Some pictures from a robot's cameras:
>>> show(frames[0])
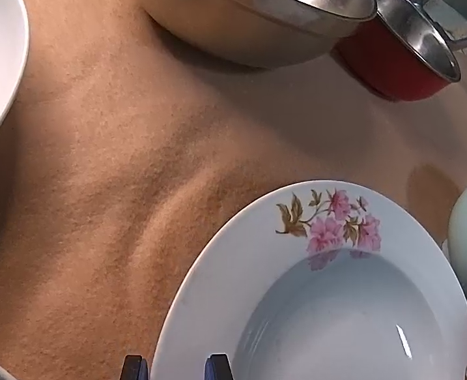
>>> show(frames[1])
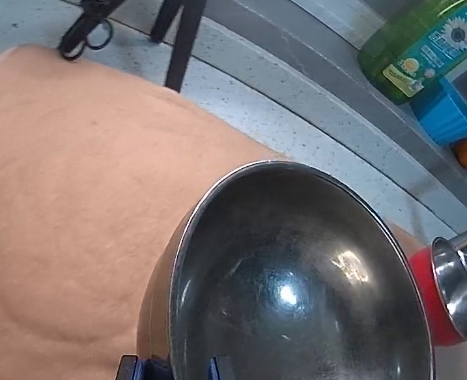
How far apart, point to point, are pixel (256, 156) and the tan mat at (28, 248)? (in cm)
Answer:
20.6 centimetres
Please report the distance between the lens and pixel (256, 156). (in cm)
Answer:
34.0 centimetres
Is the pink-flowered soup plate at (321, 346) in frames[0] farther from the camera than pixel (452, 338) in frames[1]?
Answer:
no
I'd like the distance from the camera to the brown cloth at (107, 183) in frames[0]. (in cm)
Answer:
15.2 centimetres
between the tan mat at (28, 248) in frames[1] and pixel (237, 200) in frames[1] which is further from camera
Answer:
the tan mat at (28, 248) in frames[1]
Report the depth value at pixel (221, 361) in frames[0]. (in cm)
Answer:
10.3 centimetres
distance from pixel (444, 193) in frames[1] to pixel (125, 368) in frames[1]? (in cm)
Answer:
61.5 centimetres
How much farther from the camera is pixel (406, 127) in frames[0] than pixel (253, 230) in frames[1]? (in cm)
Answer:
11.8 centimetres
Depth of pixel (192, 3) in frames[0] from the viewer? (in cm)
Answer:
16.1 centimetres
